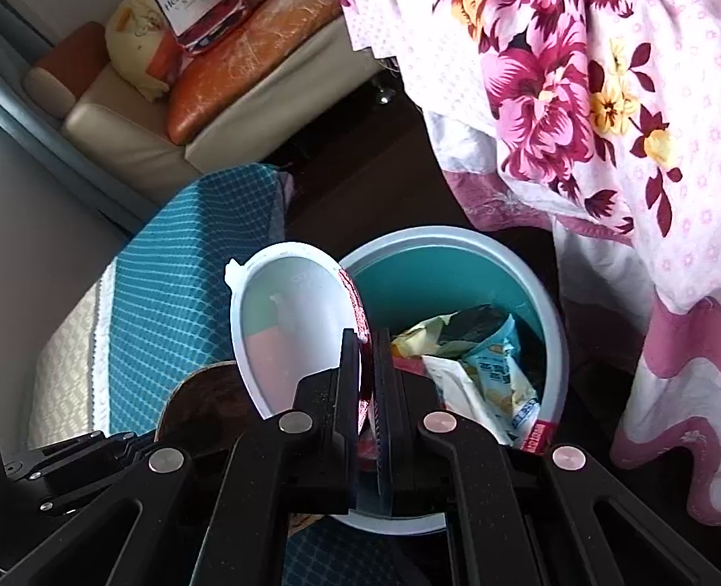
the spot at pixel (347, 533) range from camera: 28.6 centimeters
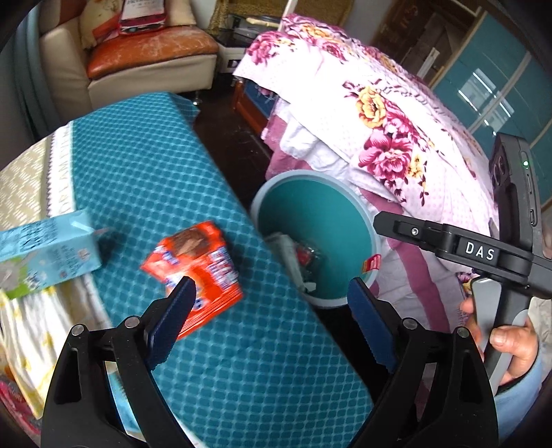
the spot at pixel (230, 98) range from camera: 116.1 centimeters
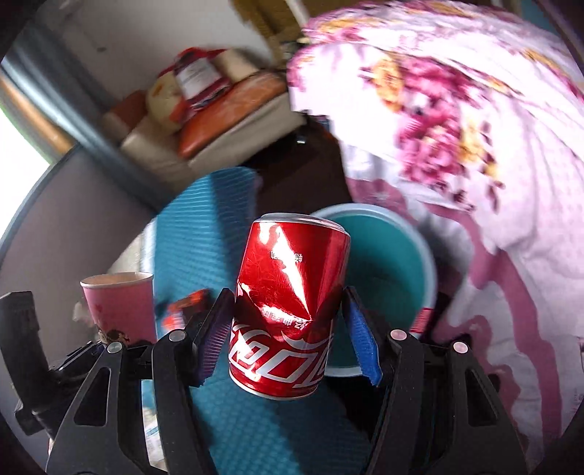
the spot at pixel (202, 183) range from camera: 46.3 centimeters
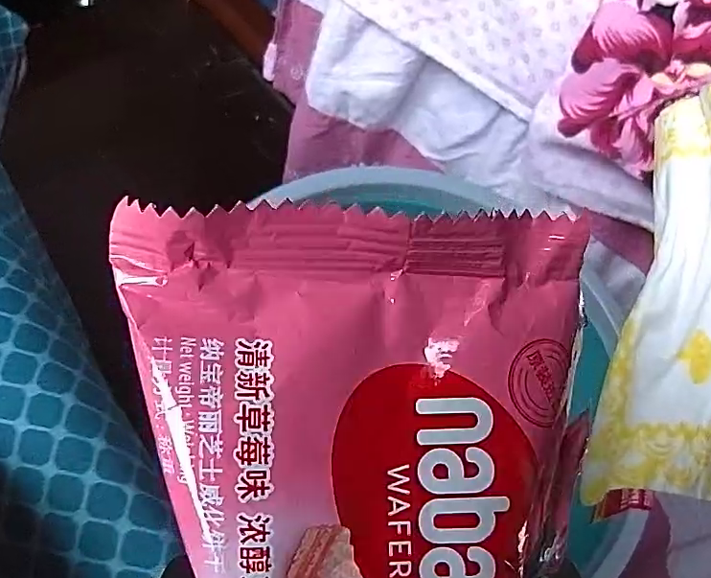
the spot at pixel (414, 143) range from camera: 48.0 centimeters
